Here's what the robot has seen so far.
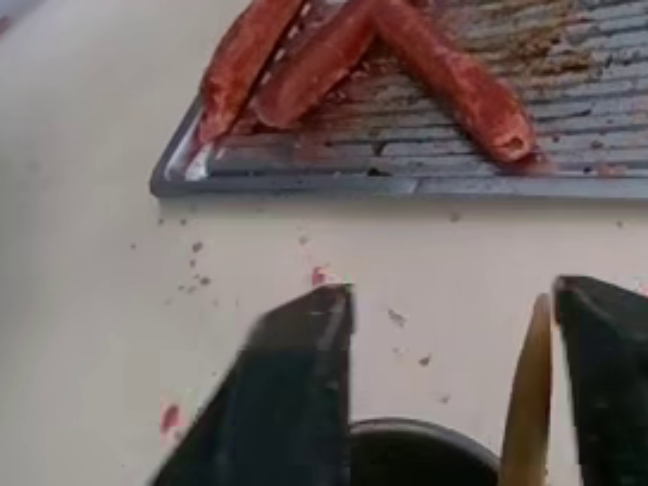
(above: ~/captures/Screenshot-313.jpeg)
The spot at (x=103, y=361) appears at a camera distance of 32.0 cm.
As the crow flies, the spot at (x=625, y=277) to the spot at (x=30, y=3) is 43.9 cm.
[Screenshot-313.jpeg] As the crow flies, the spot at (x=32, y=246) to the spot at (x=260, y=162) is 11.7 cm.
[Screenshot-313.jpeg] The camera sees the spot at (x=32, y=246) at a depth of 39.3 cm.
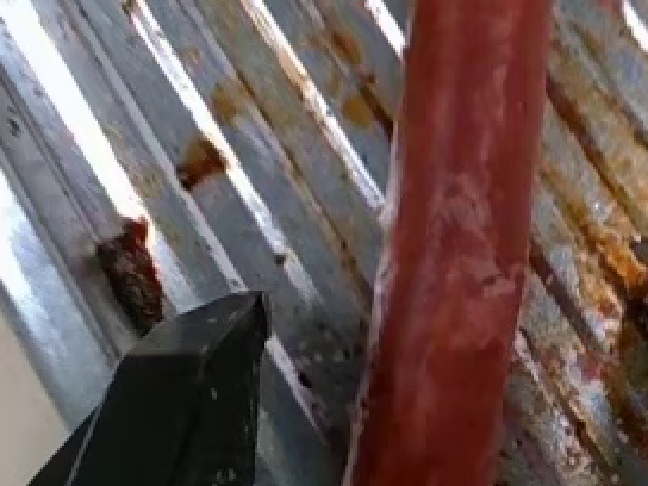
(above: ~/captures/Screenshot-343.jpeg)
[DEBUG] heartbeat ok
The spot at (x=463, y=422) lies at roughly 9.3 cm from the camera.
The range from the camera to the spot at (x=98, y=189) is 11.4 cm.
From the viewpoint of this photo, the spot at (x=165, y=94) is 11.8 cm away.
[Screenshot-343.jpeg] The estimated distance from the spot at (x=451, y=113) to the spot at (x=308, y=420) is 3.9 cm.
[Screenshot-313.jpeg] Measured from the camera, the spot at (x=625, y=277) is 22.2 cm away.
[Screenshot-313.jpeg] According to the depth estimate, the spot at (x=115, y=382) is 30.9 cm from the camera.
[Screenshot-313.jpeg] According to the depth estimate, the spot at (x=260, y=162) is 33.3 cm from the camera.
